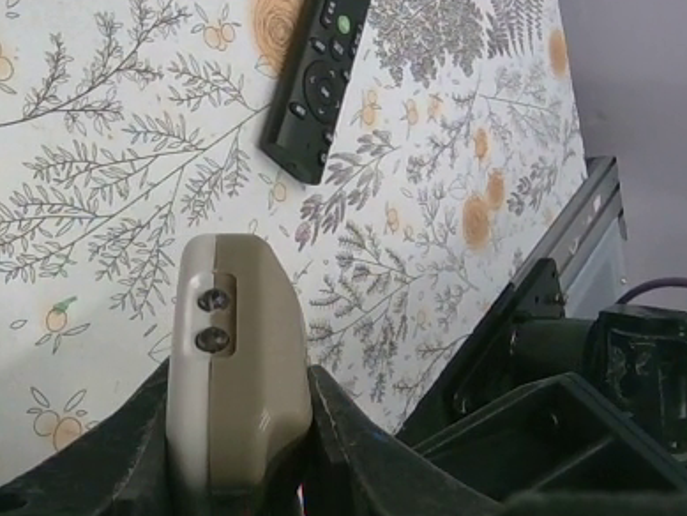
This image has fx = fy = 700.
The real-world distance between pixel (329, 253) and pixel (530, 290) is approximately 9.9 inches.
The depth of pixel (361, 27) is 14.3 inches.
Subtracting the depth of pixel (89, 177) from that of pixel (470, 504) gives -6.7 inches.
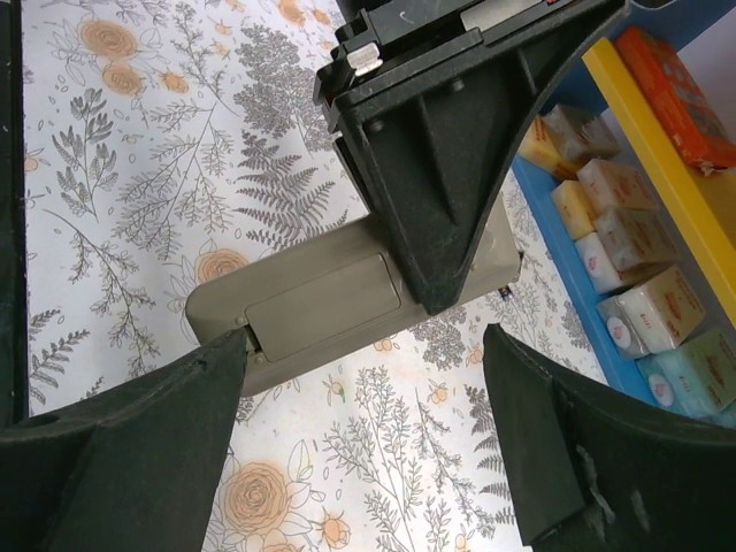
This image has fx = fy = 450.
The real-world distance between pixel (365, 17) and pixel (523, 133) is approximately 2.5 inches.
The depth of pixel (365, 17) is 4.9 inches.
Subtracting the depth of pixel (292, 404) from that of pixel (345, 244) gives -5.2 inches.
